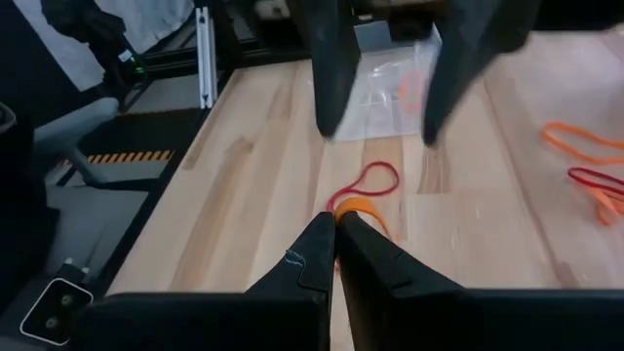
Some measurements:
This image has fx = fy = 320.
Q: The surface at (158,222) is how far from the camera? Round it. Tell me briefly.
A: Approximately 0.34 m.
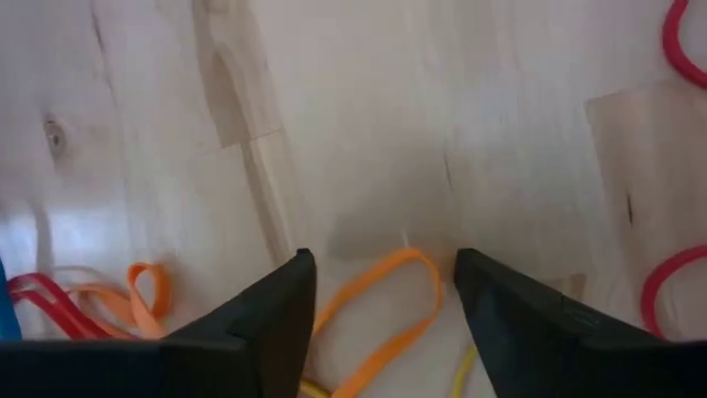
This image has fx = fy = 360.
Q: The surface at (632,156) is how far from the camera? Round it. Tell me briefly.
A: Approximately 0.10 m.
